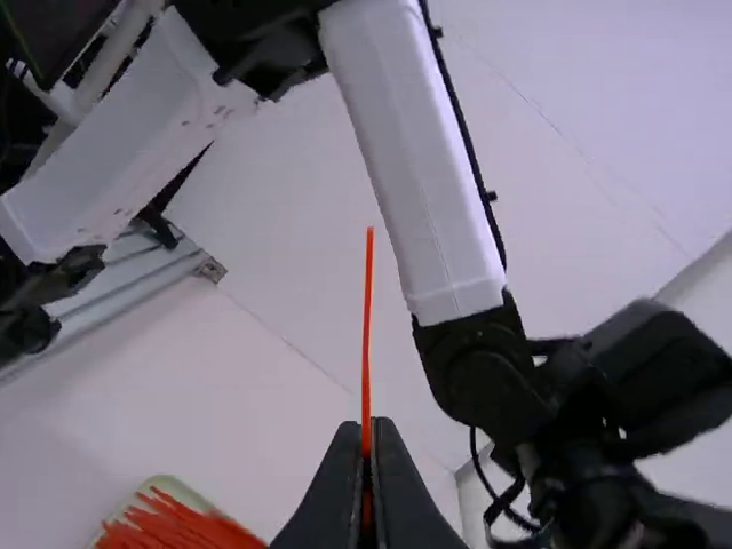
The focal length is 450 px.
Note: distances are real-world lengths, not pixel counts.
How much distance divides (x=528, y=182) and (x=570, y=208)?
0.085 meters

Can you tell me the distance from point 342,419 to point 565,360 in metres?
0.588

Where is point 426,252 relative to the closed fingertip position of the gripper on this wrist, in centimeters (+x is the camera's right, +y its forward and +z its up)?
(3.0, 14.3, 4.9)

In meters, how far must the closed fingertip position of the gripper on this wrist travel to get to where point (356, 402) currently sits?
0.792

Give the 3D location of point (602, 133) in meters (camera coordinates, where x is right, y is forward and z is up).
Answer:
(0.384, 0.728, 0.240)

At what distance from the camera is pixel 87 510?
38.5 centimetres

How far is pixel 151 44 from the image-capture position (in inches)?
10.11

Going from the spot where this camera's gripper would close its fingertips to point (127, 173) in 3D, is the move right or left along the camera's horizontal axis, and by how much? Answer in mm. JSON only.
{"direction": "left", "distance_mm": 151}

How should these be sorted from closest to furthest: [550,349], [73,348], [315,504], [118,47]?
1. [315,504]
2. [550,349]
3. [73,348]
4. [118,47]

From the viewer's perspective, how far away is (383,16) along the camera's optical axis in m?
0.225

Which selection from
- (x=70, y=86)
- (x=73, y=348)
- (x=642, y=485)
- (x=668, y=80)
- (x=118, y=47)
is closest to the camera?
(x=642, y=485)

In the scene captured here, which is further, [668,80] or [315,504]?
[668,80]

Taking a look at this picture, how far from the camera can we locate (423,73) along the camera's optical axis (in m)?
0.228

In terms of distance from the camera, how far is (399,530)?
55mm

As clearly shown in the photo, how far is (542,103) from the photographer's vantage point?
72.3 cm

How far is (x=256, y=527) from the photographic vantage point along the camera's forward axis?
1.606ft

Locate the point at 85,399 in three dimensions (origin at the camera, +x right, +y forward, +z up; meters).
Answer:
(-0.293, 0.462, -0.125)

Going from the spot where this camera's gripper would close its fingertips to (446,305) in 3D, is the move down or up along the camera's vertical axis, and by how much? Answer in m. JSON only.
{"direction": "up", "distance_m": 0.021}

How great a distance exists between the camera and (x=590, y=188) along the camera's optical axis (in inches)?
29.63

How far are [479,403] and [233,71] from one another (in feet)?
0.746

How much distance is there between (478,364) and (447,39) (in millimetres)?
643

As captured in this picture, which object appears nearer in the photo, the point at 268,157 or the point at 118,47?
the point at 268,157

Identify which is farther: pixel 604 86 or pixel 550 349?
pixel 604 86

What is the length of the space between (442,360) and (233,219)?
641 millimetres

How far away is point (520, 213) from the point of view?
2.532 feet

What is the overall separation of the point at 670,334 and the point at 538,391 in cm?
7.4

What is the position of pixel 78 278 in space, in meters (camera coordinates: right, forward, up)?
(-0.225, 0.346, 0.001)
